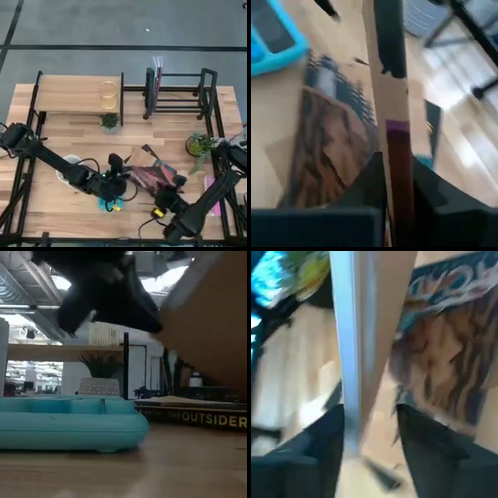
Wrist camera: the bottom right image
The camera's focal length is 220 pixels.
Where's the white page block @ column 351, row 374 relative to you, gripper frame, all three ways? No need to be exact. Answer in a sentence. Relative to the gripper's fingertips, the white page block @ column 351, row 374 is positioned 0 inches to the left, 1 inch up and 1 inch back.
